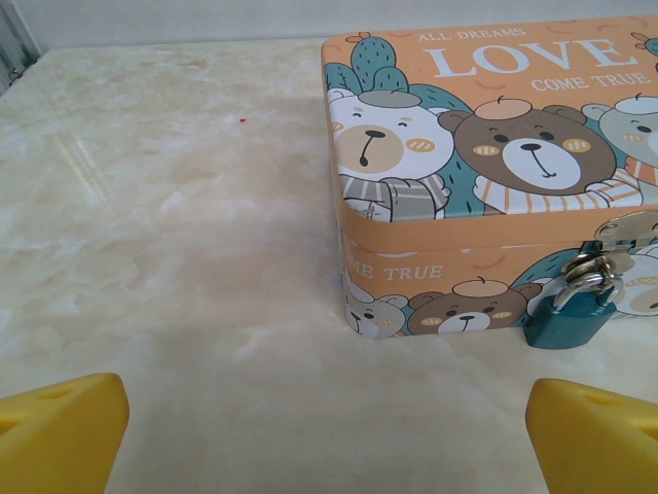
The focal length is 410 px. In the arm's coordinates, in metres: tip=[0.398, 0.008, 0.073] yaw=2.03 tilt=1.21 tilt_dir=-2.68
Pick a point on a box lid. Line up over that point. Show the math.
Box lid: pixel (515, 118)
Spot straight below the gripper: (327, 470)
Error right in the image ≈ 0.067 m
Error up in the image ≈ 0.093 m
Image right, in the arm's axes = (cos(yaw), sin(yaw)) = (cos(2.03), sin(2.03)) = (-0.443, 0.896)
Image up, in the arm's axes = (-sin(yaw), cos(yaw)) = (-0.896, -0.443)
Move = error right × image right + error up × image up = 0.067 × (-0.443, 0.896) + 0.093 × (-0.896, -0.443) = (-0.113, 0.019) m
Target = tip + move = (0.398, 0.008) + (-0.113, 0.019) = (0.285, 0.027) m
Distance to move = √((-0.113)² + 0.019²) = 0.115 m
Already lined up (within 0.02 m)? 0.115 ≥ 0.02, so no
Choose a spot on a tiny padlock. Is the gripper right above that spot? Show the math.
Tiny padlock: pixel (570, 316)
Spot straight below the gripper: (327, 470)
Error right in the image ≈ 0.090 m
Error up in the image ≈ 0.044 m
Image right, in the arm's axes = (cos(yaw), sin(yaw)) = (cos(2.03), sin(2.03)) = (-0.443, 0.896)
Image up, in the arm's axes = (-sin(yaw), cos(yaw)) = (-0.896, -0.443)
Move = error right × image right + error up × image up = 0.090 × (-0.443, 0.896) + 0.044 × (-0.896, -0.443) = (-0.079, 0.061) m
Target = tip + move = (0.398, 0.008) + (-0.079, 0.061) = (0.319, 0.069) m
Distance to move = √((-0.079)² + 0.061²) = 0.100 m
Lined up (within 0.02 m)? 0.100 ≥ 0.02, so no
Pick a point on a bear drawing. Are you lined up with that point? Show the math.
Bear drawing: pixel (478, 304)
Spot straight below the gripper: (327, 470)
Error right in the image ≈ 0.057 m
Error up in the image ≈ 0.051 m
Image right, in the arm's axes = (cos(yaw), sin(yaw)) = (cos(2.03), sin(2.03)) = (-0.443, 0.896)
Image up, in the arm's axes = (-sin(yaw), cos(yaw)) = (-0.896, -0.443)
Move = error right × image right + error up × image up = 0.057 × (-0.443, 0.896) + 0.051 × (-0.896, -0.443) = (-0.071, 0.028) m
Target = tip + move = (0.398, 0.008) + (-0.071, 0.028) = (0.327, 0.036) m
Distance to move = √((-0.071)² + 0.028²) = 0.076 m
Lined up (within 0.02 m)? 0.076 ≥ 0.02, so no
